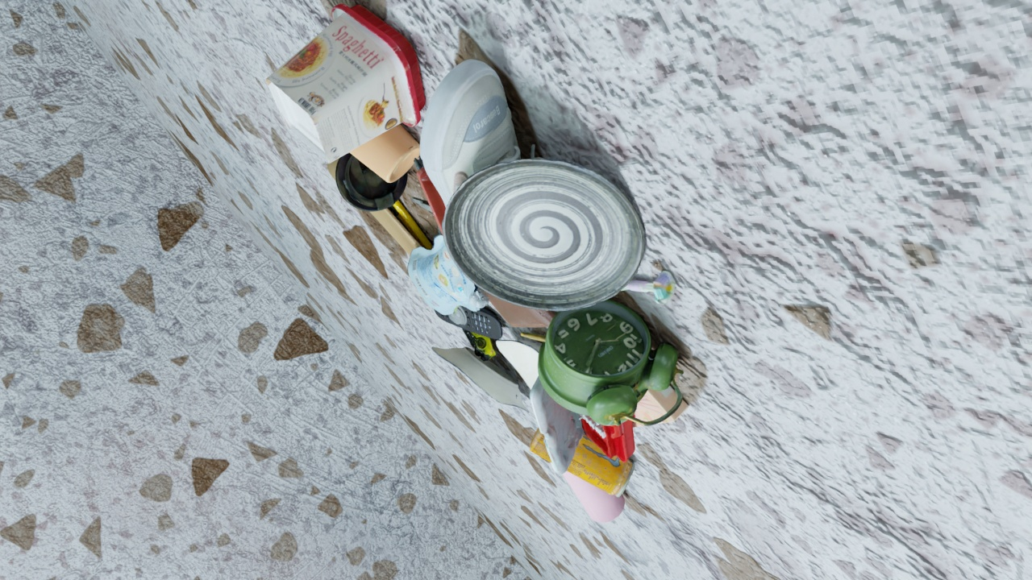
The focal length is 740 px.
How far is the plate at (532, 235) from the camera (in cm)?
65.6
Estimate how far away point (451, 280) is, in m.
0.973
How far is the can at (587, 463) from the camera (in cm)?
106.4
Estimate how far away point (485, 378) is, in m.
1.206
